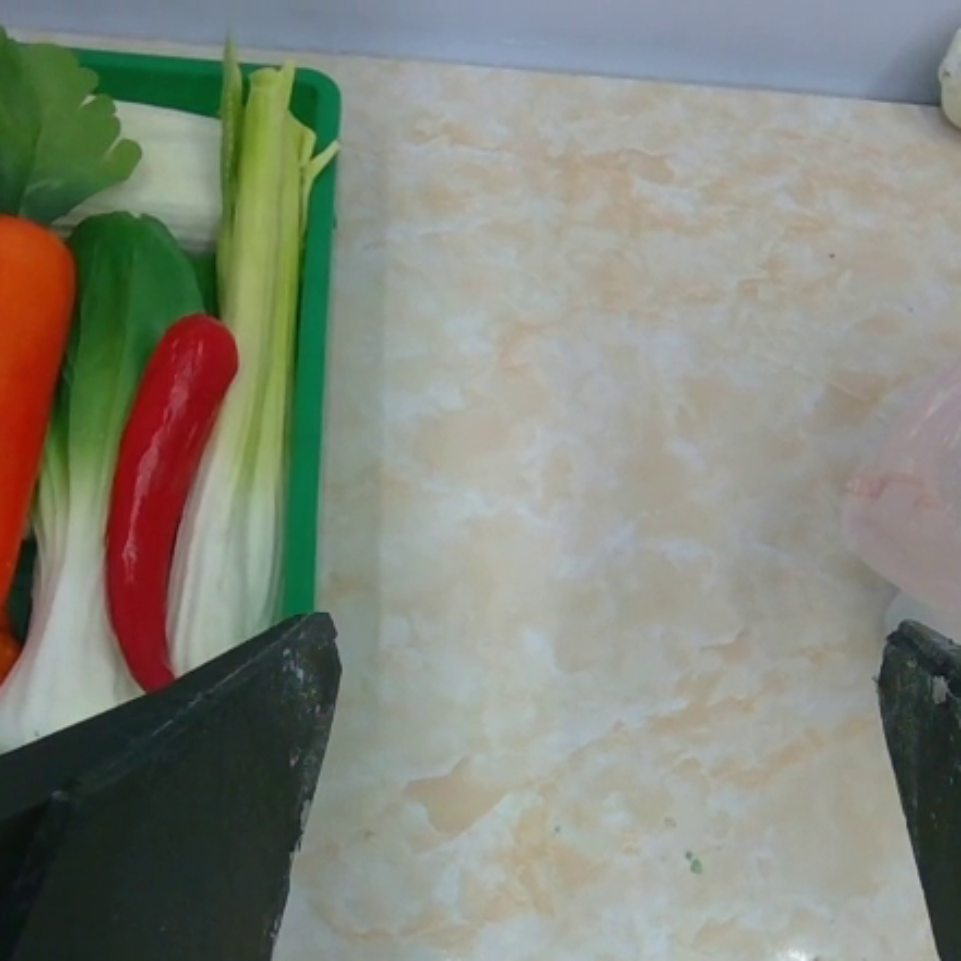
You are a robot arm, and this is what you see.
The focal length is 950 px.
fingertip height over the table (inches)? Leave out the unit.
10.8

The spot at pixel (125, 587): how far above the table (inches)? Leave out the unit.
2.5

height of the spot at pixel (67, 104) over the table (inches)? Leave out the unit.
4.0

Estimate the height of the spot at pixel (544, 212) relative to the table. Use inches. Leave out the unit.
0.0

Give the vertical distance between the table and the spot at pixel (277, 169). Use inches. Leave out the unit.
3.2

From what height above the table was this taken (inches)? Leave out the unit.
16.3

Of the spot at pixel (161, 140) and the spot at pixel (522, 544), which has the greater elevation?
spot at pixel (161, 140)

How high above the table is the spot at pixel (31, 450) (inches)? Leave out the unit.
2.9

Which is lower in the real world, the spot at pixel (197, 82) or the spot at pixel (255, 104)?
spot at pixel (197, 82)

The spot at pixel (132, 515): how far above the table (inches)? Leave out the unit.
2.8

